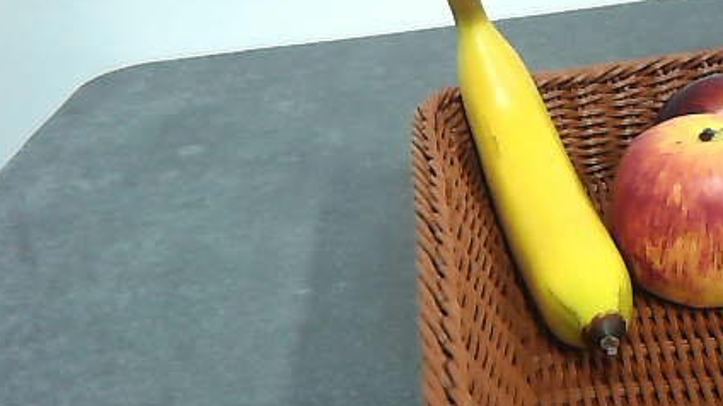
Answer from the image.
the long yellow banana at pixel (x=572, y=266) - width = 38 millimetres
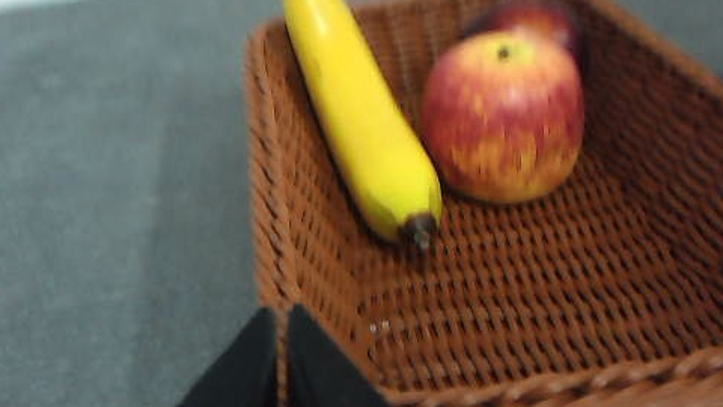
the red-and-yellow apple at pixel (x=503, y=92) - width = 65 millimetres
